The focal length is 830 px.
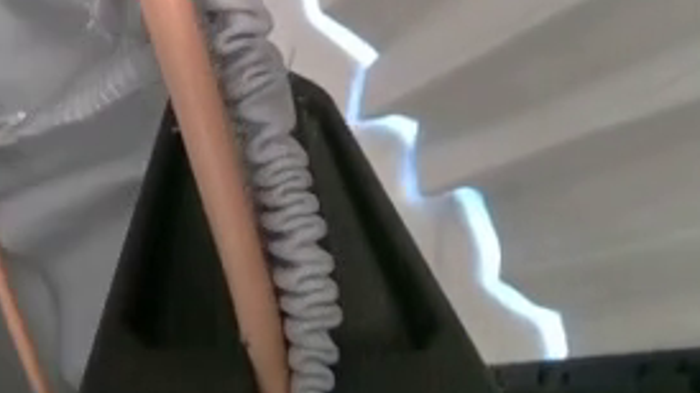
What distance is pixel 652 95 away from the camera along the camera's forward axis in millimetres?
1170

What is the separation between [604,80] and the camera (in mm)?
1200

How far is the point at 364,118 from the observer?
1432mm

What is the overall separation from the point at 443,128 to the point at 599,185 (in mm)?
249

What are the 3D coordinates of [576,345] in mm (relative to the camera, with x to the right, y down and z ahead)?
(371, 249, 1540)

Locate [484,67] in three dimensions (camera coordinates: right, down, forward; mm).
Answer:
(193, -194, 1282)

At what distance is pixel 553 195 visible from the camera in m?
1.384

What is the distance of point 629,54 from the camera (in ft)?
3.813

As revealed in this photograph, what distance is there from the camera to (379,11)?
138.5 centimetres

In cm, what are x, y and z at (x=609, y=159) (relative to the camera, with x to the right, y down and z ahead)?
(35.7, -5.7, 126.8)

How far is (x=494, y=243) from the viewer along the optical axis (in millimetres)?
1529

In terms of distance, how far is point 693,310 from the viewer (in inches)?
52.76

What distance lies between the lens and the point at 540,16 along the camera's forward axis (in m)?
1.190
